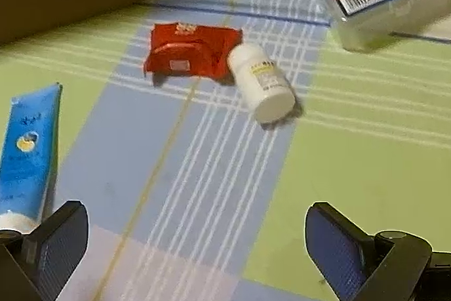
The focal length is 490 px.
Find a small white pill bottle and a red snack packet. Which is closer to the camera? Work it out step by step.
Small white pill bottle: at (269, 97), depth: about 28.2 cm
Red snack packet: at (181, 50), depth: about 32.9 cm
Comparison: 28.2 < 32.9
Closer to the camera: small white pill bottle
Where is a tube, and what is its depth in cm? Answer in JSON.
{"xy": [28, 153], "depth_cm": 33.6}
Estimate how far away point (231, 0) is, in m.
0.366
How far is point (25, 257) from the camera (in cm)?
9.3
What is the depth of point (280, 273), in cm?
24.9
